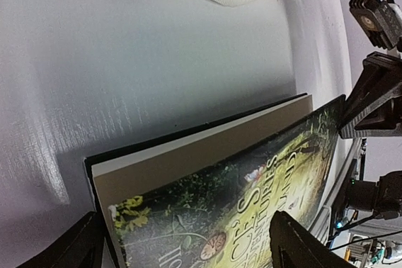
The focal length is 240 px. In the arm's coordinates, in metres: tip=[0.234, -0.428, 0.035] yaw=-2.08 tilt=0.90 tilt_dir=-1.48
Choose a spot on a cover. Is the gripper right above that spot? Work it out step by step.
Cover: pixel (190, 251)
Where the gripper would land: (190, 224)
Offset right in the picture ≈ -0.008 m
Offset up in the picture ≈ -0.008 m
Picture right, in the arm's axes = (cos(yaw), sin(yaw)) = (cos(-2.08), sin(-2.08)) = (-0.487, -0.873)
Picture up, in the arm's axes = (-sin(yaw), cos(yaw)) = (0.873, -0.487)
Move = offset right × picture right + offset up × picture up = -0.008 × (-0.487, -0.873) + (-0.008) × (0.873, -0.487) = (-0.003, 0.011) m
Goal = tip + move = (0.234, -0.428) + (-0.003, 0.011) = (0.231, -0.417) m
Distance to move = √((-0.003)² + 0.011²) = 0.011 m
Lined up (within 0.02 m)? 0.011 < 0.02, so yes
